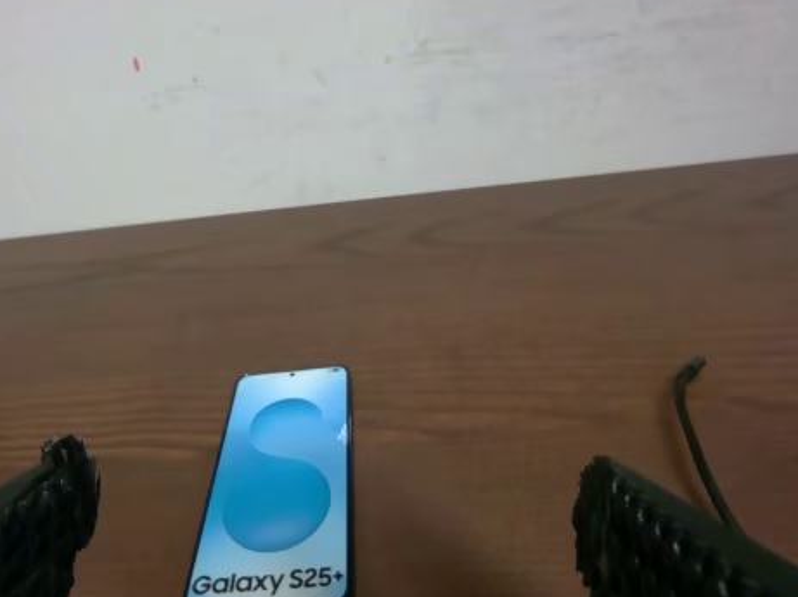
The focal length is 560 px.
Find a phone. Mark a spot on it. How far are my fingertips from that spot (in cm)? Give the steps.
Where the fingertips would meet: pixel (329, 492), depth ≈ 9.5 cm
Phone: pixel (274, 549), depth ≈ 25.9 cm
Forward = object depth - fingertip depth = 25.9 - 9.5 = 16.4 cm
Right of the fingertips ≈ -2.7 cm
Down from the fingertips ≈ 8.5 cm
Total distance = sqrt(forward^2 + right^2 + down^2) = sqrt(16.4^2 + (-2.7)^2 + 8.5^2) = 18.7 cm
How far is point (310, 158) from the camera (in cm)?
59.2
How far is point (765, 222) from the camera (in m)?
0.473
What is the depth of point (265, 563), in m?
0.253
